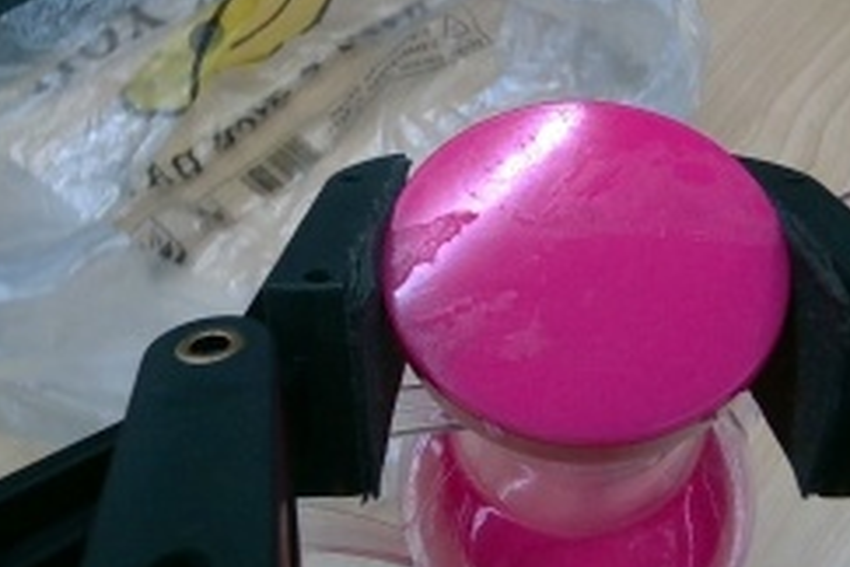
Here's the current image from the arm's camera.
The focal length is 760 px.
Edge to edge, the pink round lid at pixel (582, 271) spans five centimetres.
